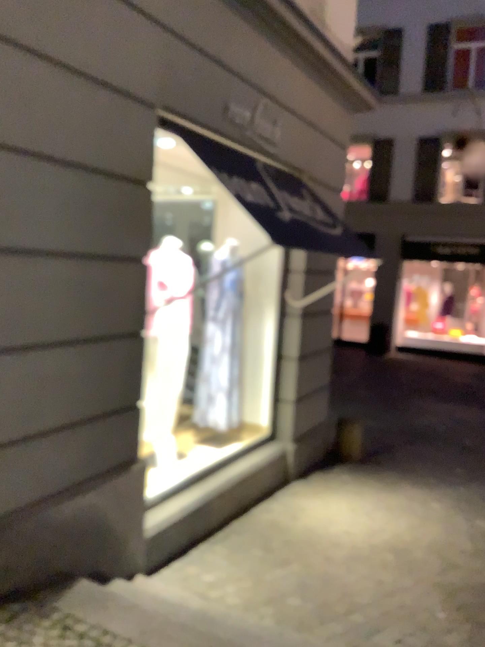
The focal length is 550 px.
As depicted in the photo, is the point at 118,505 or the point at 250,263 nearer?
the point at 118,505

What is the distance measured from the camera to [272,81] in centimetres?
413

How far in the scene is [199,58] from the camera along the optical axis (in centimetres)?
325

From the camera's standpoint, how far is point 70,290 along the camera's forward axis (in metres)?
2.55

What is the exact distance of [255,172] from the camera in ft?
12.2

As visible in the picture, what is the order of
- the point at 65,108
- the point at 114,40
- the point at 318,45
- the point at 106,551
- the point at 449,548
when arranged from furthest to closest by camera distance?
1. the point at 318,45
2. the point at 449,548
3. the point at 106,551
4. the point at 114,40
5. the point at 65,108

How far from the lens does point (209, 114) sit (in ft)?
11.2

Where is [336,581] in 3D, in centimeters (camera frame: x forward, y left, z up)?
(341, -59, -164)

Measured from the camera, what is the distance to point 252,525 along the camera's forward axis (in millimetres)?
4113

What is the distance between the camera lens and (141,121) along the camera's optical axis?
9.41 ft

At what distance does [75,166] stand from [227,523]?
2.86 meters

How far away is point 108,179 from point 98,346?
83 cm

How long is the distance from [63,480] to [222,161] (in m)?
2.05

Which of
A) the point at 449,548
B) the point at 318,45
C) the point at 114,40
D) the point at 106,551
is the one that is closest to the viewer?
the point at 114,40

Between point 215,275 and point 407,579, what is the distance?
2.66m

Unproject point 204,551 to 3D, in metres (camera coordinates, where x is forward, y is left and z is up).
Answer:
(3.63, 0.24, -1.55)

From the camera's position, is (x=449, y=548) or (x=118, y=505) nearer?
(x=118, y=505)

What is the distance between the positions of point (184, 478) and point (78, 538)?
1.28 meters

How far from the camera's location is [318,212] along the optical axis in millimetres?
4398

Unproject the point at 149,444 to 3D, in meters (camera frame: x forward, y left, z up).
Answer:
(3.76, 0.63, -0.88)

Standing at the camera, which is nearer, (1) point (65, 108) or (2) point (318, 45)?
(1) point (65, 108)

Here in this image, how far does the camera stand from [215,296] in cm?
465

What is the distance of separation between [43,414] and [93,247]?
82cm
